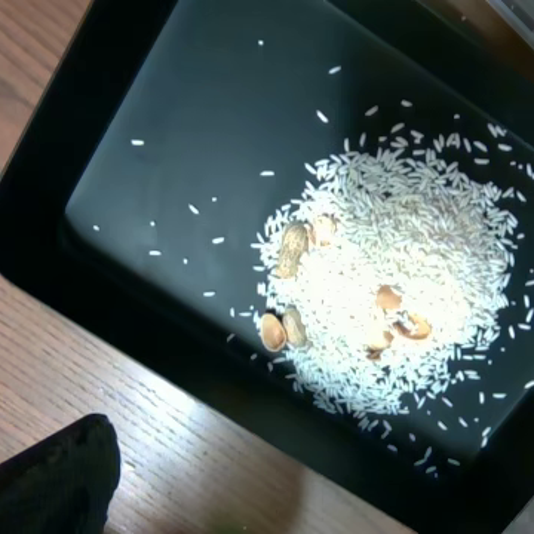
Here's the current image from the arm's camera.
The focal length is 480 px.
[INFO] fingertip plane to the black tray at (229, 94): 17 cm
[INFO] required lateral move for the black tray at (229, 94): left
